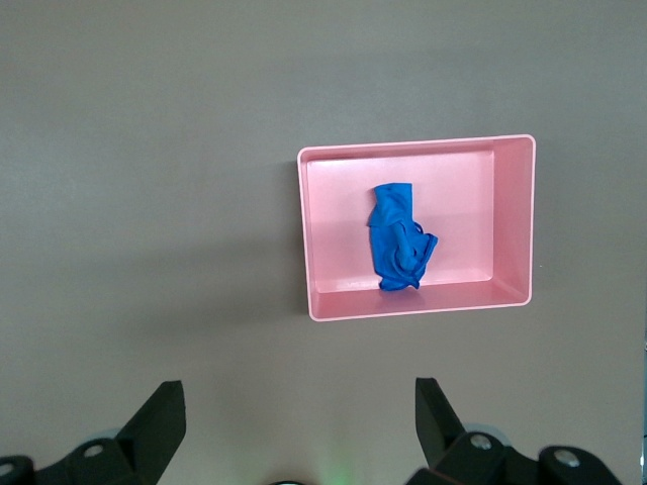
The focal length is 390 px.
(1) Please tell me the depth of pixel <208, 179> as seen from the camera. Use cm. Round it.
Solution: approx. 60cm
(2) Depth-wise, pixel <580, 453> or the pink bin @ <460, 222>: which comes first?
Solution: pixel <580, 453>
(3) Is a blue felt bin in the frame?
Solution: no
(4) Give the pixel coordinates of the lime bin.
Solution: no lime bin visible
